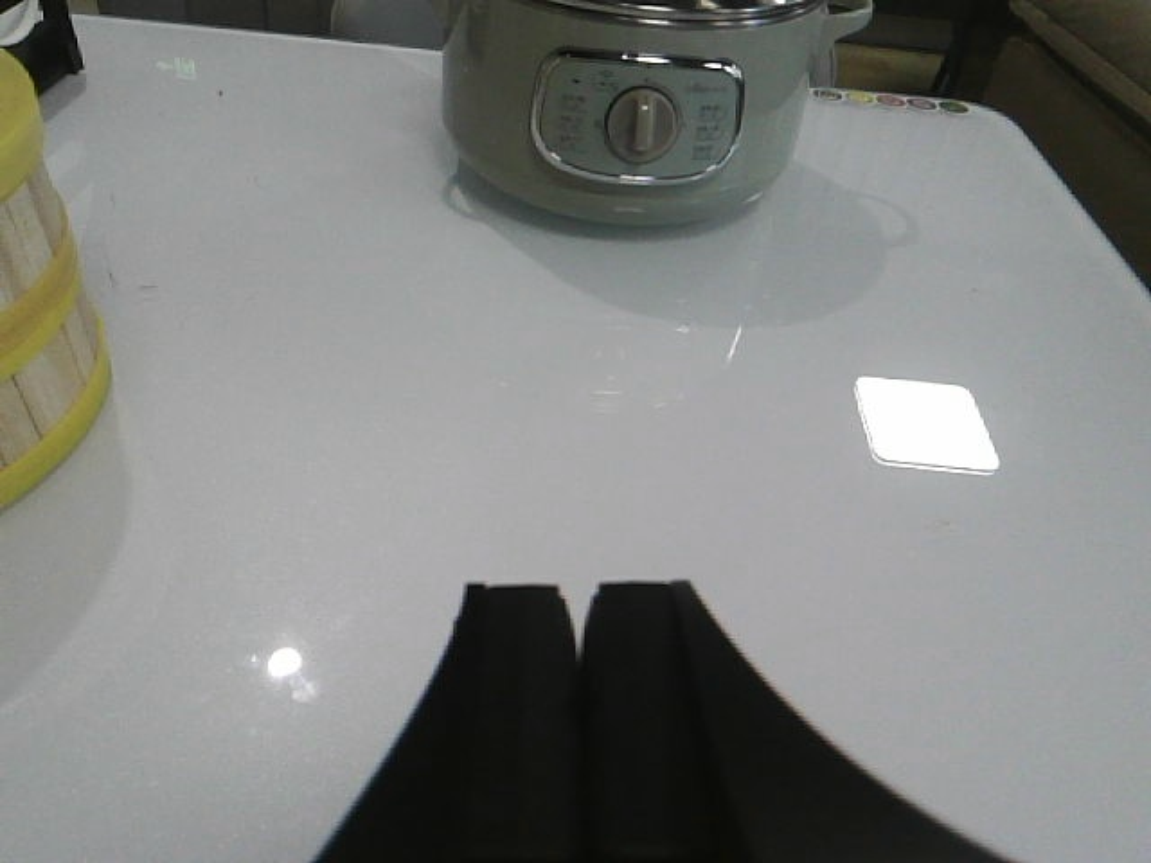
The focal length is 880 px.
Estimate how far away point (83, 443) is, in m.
0.401
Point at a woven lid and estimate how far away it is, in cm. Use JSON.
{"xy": [29, 133], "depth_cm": 35.2}
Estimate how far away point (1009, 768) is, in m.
0.320
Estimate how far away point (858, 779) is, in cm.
7.9
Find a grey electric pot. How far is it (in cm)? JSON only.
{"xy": [605, 112], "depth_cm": 50.1}
